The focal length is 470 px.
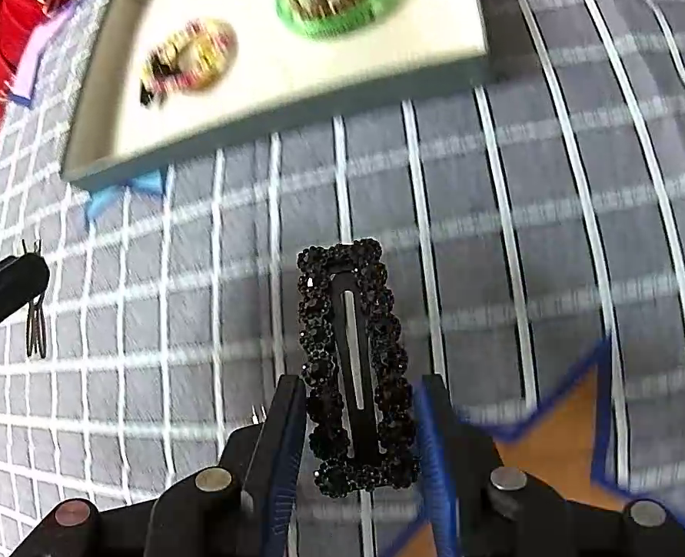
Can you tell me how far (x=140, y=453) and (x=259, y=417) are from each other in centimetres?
9.2

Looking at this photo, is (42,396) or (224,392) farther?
(42,396)

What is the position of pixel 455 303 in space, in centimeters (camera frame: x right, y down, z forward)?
(5.1, 1.1, 20.9)

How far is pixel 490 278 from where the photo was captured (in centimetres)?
20.6

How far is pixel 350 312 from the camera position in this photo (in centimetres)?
12.9

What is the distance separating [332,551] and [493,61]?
264mm

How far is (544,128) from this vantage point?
8.24 inches

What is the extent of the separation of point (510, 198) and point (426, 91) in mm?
71

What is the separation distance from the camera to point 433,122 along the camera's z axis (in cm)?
23.1

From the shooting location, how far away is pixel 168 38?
0.995 ft

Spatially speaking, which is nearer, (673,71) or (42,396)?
(673,71)

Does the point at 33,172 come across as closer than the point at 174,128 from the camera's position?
No

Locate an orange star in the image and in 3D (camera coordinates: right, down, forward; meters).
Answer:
[554, 439], at (0.091, 0.070, 0.180)

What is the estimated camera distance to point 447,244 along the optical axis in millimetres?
216

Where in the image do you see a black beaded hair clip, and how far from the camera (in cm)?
(359,371), 11.7 cm

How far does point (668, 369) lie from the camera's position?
0.167m

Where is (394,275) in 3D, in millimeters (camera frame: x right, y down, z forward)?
(25, -2, 222)

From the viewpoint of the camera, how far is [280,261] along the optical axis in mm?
245

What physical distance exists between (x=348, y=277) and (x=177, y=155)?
0.186m
